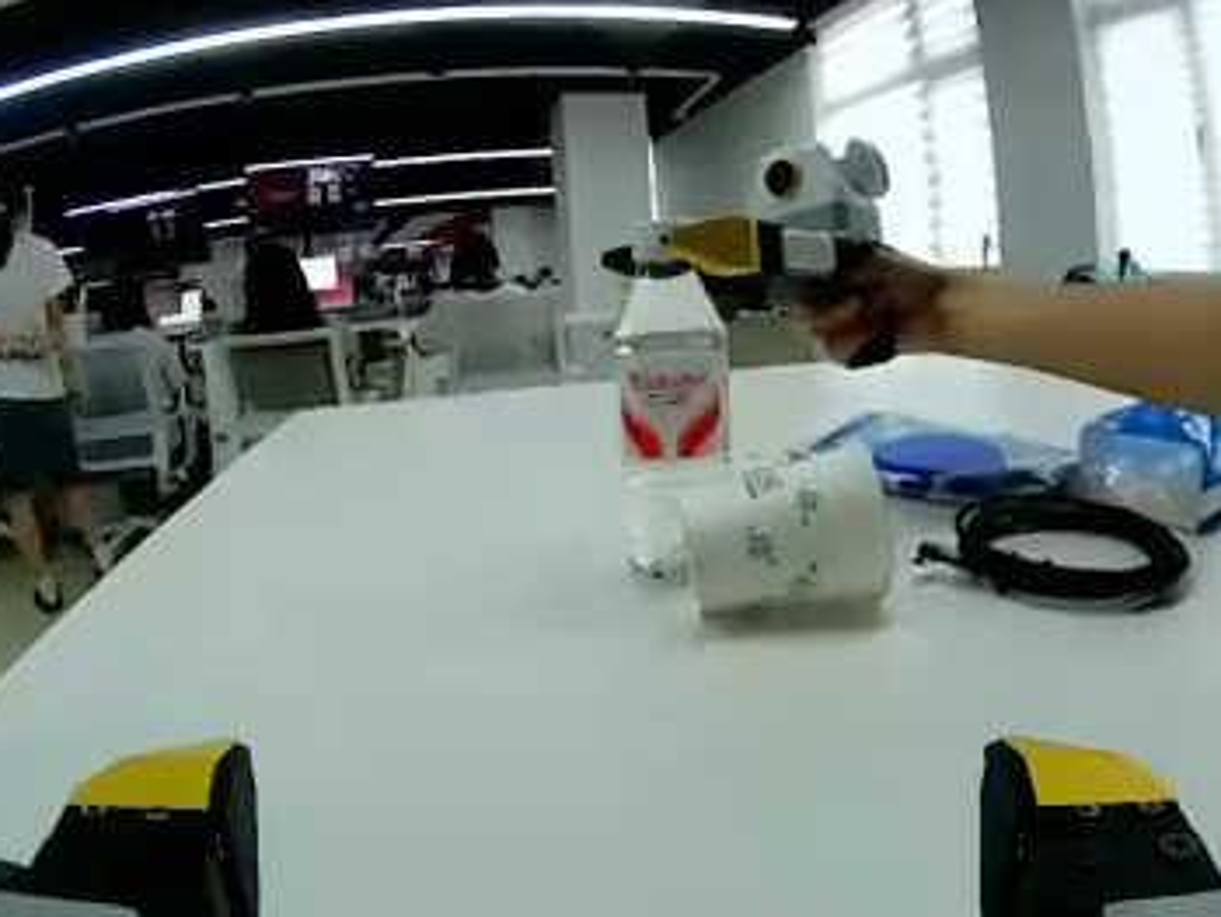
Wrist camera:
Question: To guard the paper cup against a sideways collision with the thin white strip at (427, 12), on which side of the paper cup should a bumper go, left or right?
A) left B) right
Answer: A) left

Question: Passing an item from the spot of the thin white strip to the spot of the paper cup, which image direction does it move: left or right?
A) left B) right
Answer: B) right

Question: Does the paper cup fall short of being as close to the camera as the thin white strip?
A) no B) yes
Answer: A) no

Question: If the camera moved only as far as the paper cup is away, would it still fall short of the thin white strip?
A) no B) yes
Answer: B) yes

